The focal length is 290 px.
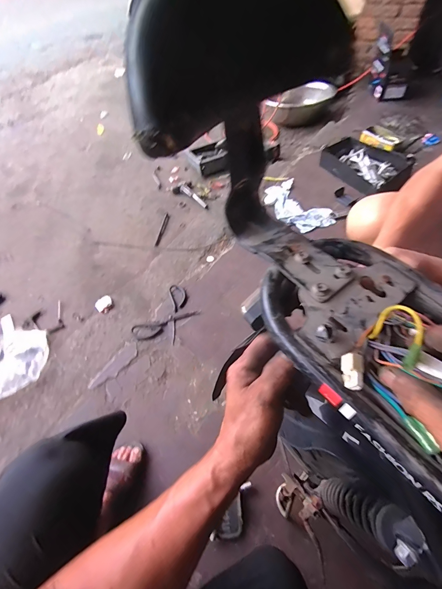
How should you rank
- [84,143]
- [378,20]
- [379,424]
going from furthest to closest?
[84,143]
[378,20]
[379,424]

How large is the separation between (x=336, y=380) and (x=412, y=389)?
0.049 meters

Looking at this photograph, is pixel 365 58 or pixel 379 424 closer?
pixel 379 424

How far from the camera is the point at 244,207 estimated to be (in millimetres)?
304

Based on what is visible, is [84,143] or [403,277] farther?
[84,143]

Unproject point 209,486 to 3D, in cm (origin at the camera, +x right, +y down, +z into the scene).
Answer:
(-1.0, 16.9, 25.9)

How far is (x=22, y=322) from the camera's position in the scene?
108.0 cm

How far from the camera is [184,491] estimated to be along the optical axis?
266 mm

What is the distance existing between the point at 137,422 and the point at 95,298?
0.518 meters

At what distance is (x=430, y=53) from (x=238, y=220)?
8.044 ft

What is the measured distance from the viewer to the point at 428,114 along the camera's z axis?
1579 mm

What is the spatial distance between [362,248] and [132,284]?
939mm

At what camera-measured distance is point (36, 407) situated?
0.819m

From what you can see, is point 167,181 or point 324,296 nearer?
point 324,296

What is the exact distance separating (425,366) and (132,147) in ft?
6.490

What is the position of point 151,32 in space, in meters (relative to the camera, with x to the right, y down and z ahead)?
(-0.037, -0.138, 0.155)

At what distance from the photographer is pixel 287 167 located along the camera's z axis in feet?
4.744

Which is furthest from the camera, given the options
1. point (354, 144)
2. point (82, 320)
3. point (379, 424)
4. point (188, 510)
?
point (354, 144)

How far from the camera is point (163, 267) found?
3.671 feet

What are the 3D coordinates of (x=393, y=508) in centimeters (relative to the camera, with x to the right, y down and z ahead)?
(16.5, 20.5, 28.2)

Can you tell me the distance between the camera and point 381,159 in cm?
127.7

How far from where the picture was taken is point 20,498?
0.295 meters

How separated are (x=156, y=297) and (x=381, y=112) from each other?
1656 mm
